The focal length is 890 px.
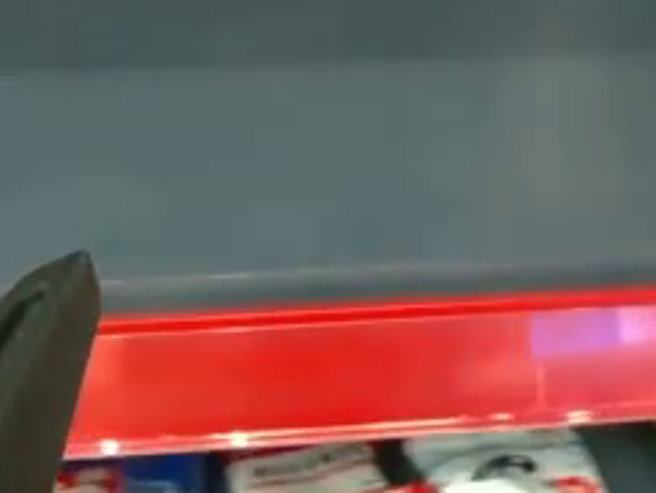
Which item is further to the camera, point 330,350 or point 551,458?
point 551,458

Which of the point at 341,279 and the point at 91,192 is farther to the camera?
the point at 91,192

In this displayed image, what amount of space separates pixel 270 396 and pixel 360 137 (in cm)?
8.8

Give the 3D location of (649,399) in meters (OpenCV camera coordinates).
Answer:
(0.083, 0.040, 0.225)

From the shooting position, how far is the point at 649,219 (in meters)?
0.235

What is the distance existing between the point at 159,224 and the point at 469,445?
0.387 metres

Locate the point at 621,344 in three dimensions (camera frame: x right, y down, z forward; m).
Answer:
(0.074, 0.025, 0.220)

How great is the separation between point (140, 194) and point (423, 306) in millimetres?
86

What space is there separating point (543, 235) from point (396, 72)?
0.092 m

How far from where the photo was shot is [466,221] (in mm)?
236

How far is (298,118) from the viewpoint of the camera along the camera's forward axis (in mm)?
278

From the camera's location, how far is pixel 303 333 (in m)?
0.215

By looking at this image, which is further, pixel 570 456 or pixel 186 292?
pixel 570 456

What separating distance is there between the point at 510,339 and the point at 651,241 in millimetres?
47

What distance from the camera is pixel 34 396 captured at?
0.108m

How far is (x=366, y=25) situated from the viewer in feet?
1.060

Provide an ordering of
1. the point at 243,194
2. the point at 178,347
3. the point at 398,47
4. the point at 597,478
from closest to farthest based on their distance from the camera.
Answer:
1. the point at 178,347
2. the point at 243,194
3. the point at 398,47
4. the point at 597,478

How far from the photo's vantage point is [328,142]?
0.267 metres

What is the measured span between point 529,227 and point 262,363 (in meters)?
0.078

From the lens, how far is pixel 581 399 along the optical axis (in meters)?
0.224

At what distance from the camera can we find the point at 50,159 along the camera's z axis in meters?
0.265

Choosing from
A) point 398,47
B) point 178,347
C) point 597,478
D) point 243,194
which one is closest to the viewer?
point 178,347

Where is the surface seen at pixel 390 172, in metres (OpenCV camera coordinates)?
(0.018, -0.020, 0.255)
